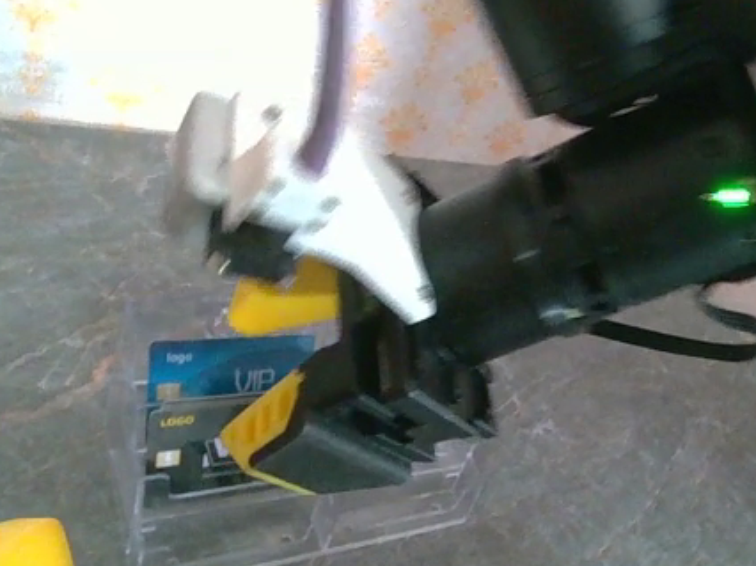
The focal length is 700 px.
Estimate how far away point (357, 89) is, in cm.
70.3
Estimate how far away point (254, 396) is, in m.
0.345
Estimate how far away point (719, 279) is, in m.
0.204
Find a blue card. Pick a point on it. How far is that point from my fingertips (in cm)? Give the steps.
Where the fingertips would meet: pixel (413, 551), depth ≈ 9.4 cm
Blue card: pixel (203, 366), depth ≈ 33.4 cm
Ahead = object depth − fingertip depth = 33.4 − 9.4 = 24.0 cm
Right of the fingertips ≈ -9.8 cm
Down from the fingertips ≈ 0.1 cm
Total distance = √(ahead² + right² + down²) = √(24.0² + (-9.8)² + 0.1²) = 25.9 cm
